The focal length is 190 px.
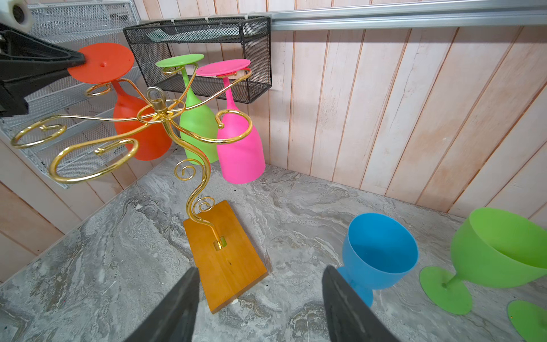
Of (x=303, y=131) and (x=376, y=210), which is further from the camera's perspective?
(x=303, y=131)

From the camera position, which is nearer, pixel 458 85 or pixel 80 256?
pixel 458 85

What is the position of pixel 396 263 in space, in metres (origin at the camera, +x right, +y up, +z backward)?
(0.193, -0.126, -0.269)

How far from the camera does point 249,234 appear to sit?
46.1 cm

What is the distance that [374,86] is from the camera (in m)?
0.413

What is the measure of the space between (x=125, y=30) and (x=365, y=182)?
70.8cm

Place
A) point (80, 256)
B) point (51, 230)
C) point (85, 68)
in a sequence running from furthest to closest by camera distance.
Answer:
point (51, 230), point (80, 256), point (85, 68)

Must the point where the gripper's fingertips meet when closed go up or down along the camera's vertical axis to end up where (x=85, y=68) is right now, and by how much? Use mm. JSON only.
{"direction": "up", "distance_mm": 167}

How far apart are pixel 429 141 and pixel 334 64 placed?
265 millimetres

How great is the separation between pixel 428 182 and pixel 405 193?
56mm

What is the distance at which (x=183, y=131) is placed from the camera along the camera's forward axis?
187 mm

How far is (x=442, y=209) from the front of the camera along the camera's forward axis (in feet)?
1.580

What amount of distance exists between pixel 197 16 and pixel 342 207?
1.994 ft

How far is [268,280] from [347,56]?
1.536ft

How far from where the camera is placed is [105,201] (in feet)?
2.104

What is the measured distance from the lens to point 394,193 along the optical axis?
0.521 meters

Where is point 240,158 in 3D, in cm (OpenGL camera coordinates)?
(-3.2, 1.5, -30.7)

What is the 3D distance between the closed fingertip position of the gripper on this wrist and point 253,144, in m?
0.233

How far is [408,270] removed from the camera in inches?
8.83

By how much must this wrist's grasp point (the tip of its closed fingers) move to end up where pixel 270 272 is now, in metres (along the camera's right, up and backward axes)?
(0.022, -0.152, -0.299)

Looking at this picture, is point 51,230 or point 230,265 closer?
point 230,265

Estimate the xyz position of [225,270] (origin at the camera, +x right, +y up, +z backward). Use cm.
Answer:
(-7.0, -19.3, -38.4)

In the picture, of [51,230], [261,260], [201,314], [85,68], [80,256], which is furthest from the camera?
[51,230]

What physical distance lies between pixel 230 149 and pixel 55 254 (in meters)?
0.535

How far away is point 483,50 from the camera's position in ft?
1.036

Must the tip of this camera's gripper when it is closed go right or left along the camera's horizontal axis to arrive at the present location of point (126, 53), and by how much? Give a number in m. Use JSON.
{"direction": "left", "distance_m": 0.178}

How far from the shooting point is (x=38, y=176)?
48.8 centimetres
